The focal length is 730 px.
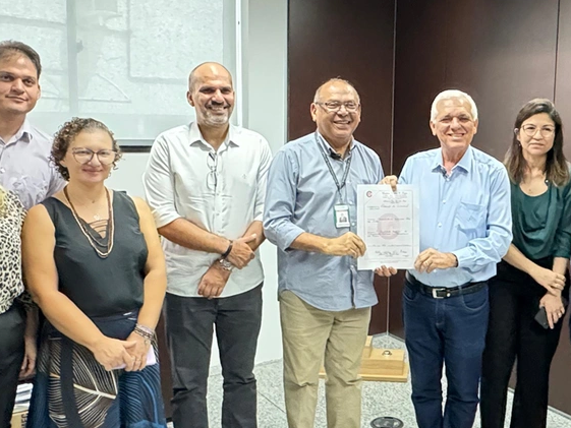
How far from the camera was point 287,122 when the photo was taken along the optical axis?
196 inches

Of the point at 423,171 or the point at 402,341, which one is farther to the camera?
the point at 402,341

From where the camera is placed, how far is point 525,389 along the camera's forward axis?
3133 millimetres

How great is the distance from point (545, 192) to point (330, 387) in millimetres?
1246

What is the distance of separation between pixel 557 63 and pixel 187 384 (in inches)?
102

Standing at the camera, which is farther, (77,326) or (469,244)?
(469,244)

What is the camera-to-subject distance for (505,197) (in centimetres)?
290

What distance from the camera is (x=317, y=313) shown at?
9.88ft

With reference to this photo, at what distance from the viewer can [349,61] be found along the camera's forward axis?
510 cm

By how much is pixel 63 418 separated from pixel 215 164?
111 cm

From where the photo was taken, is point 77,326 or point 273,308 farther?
point 273,308

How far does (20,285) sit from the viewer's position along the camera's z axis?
240cm

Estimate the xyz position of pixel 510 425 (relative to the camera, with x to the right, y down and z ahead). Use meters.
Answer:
(1.05, 1.00, 3.27)

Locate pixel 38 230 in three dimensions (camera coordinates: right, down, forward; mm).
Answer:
(-767, 59, 2451)

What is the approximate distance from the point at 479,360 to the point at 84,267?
1.61 metres

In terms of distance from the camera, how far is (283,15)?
4.92 m

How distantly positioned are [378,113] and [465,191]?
2385 mm

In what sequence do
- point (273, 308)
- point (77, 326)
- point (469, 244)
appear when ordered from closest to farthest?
point (77, 326), point (469, 244), point (273, 308)

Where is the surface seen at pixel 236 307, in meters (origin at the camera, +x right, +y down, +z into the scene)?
(-0.19, 0.39, 3.03)

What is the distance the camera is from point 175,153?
301 cm

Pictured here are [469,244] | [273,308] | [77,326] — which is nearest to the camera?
[77,326]

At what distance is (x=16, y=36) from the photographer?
4.19 m

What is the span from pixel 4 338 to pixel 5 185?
683 mm
